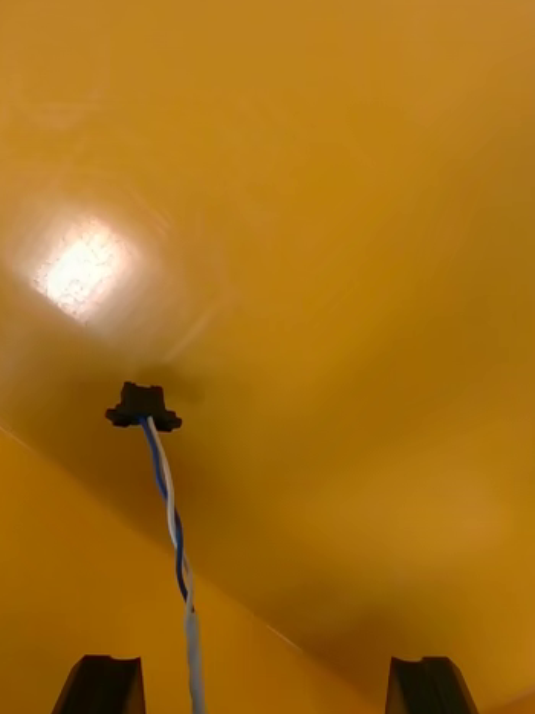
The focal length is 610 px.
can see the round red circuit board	no
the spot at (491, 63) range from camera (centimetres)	10
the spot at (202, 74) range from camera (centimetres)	11
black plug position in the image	(144, 407)
